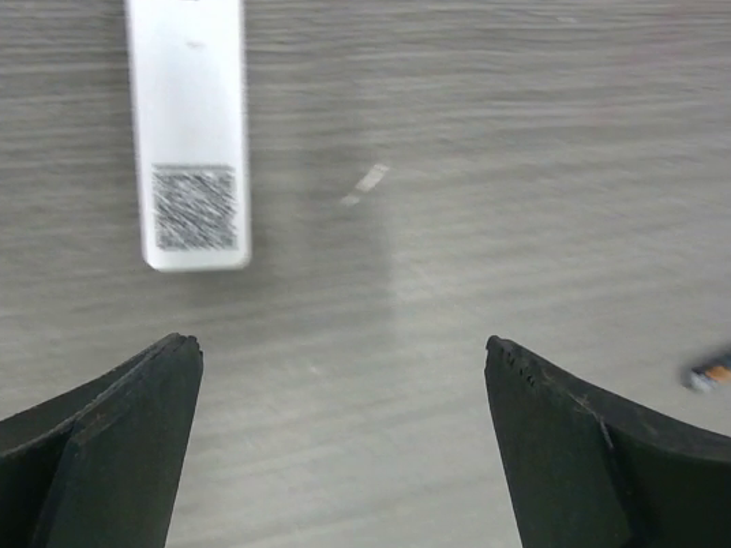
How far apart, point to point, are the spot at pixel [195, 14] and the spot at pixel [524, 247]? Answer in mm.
161 mm

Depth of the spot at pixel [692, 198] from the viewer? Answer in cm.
26.5 cm

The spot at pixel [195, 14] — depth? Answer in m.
0.173 m

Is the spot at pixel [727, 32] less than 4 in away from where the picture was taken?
no

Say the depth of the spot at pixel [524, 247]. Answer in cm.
24.2 cm

